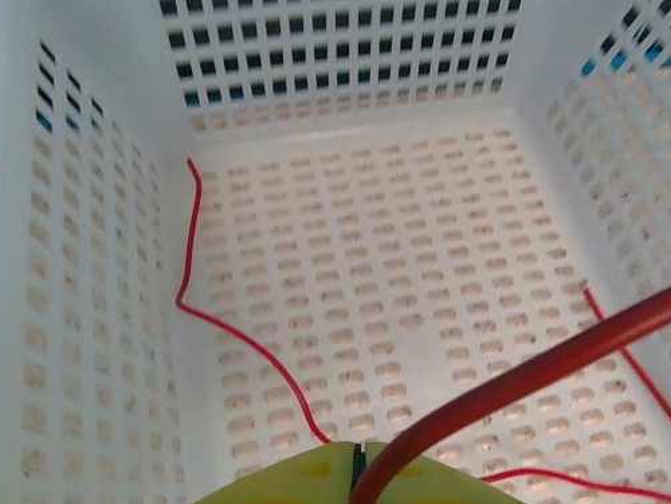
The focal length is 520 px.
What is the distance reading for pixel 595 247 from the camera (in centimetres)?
24.3

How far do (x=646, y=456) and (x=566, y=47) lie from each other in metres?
0.188

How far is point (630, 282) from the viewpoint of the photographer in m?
0.227

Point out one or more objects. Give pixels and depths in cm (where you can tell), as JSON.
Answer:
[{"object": "red cable", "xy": [568, 358]}, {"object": "basket", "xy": [353, 38], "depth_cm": 24.5}]

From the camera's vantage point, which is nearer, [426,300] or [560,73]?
[426,300]

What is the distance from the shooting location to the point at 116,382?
165 mm

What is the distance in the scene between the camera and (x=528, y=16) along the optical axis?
252 millimetres

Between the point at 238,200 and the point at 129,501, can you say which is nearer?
the point at 129,501

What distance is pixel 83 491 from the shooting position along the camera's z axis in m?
0.134

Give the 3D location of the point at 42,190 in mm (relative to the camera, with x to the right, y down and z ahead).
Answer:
(-86, -18, 157)

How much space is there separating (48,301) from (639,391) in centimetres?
22.5

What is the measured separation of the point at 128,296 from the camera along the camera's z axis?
7.49 inches

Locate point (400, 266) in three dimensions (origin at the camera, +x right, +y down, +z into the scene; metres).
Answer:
(0.030, 0.007, 0.244)

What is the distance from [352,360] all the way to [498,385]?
0.532ft

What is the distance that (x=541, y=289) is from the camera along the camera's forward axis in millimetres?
239

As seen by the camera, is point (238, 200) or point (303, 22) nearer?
point (303, 22)

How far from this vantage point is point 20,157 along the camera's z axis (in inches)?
5.94

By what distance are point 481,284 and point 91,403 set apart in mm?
166
